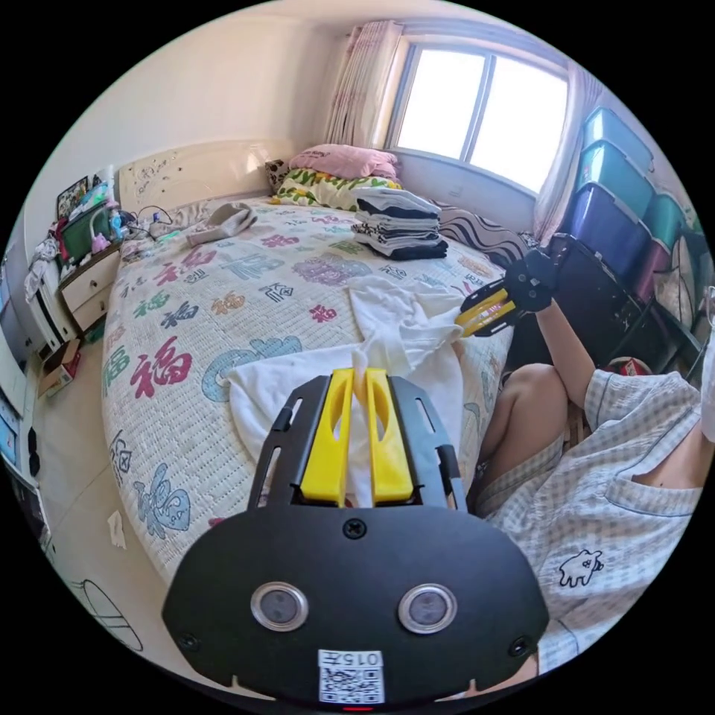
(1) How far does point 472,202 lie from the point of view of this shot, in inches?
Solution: 42.7 inches
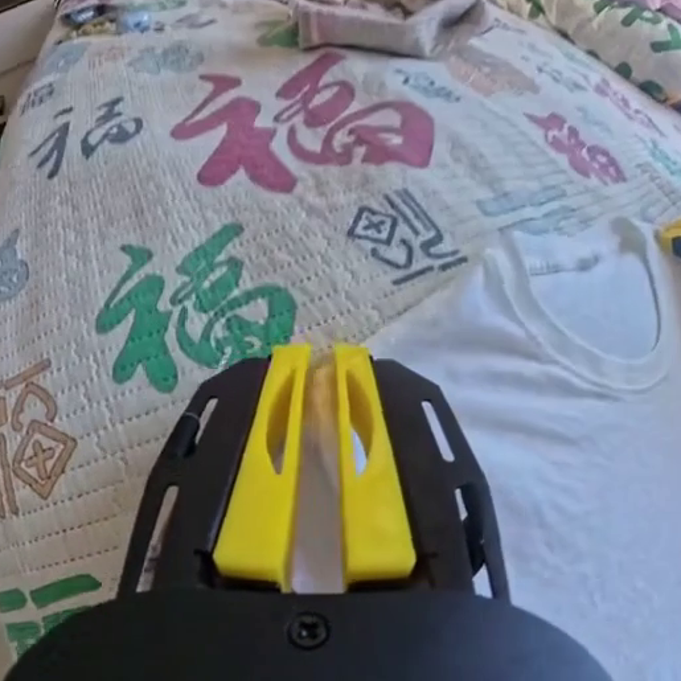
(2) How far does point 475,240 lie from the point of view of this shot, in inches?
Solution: 8.6 inches
